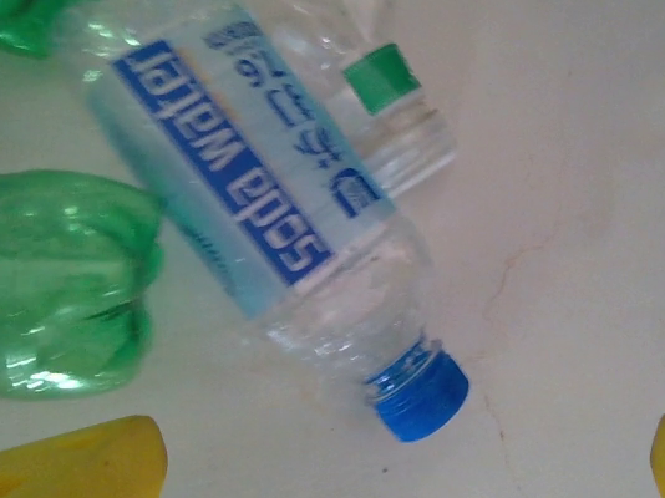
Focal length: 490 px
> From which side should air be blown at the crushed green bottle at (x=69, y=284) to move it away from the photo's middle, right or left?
right
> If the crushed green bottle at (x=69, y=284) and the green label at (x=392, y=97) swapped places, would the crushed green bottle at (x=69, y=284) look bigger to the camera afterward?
no
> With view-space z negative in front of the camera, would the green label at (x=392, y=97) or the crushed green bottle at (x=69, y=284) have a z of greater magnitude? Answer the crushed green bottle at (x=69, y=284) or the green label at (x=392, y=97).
the green label
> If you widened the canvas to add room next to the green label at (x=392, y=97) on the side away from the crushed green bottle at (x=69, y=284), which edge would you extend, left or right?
right
